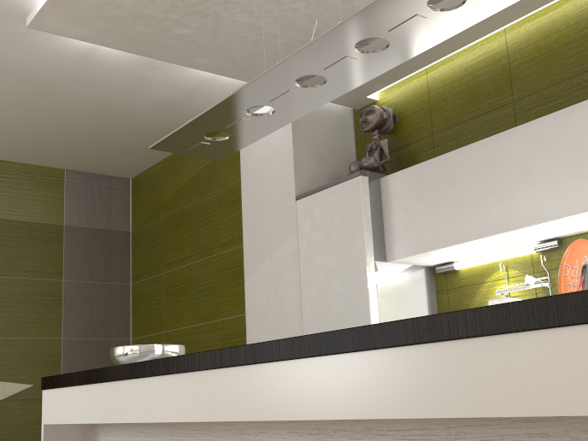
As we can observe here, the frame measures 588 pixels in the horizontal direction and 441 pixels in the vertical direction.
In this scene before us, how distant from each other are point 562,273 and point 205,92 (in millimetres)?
3033

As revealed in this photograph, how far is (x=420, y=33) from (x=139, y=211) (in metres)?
3.94

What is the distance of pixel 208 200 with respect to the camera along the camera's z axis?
494 centimetres

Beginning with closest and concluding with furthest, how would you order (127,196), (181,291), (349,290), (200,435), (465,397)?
(465,397) → (200,435) → (349,290) → (181,291) → (127,196)

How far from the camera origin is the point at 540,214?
305 centimetres

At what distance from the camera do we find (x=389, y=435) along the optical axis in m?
1.82

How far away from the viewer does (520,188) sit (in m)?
3.14

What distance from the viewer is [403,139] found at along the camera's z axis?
13.8 ft

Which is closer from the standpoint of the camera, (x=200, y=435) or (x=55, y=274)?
(x=200, y=435)

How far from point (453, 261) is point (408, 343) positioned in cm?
235

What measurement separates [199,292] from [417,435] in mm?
3289

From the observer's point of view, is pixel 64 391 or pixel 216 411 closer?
pixel 216 411

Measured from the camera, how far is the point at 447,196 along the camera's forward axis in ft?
11.3

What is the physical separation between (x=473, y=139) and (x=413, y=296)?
0.84m

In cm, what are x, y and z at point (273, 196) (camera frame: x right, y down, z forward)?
(-12, -13, 434)

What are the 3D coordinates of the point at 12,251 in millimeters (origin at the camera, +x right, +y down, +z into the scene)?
(-1966, 218, 5270)

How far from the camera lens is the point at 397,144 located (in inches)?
167

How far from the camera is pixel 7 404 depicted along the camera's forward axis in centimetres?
503

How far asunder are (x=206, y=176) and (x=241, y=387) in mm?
3125

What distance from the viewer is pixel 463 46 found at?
149 inches

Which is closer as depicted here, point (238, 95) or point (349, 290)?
point (238, 95)

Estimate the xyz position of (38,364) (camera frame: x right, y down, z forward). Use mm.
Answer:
(-1769, 995, 5204)

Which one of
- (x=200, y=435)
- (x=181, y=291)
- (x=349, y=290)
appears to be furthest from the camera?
(x=181, y=291)
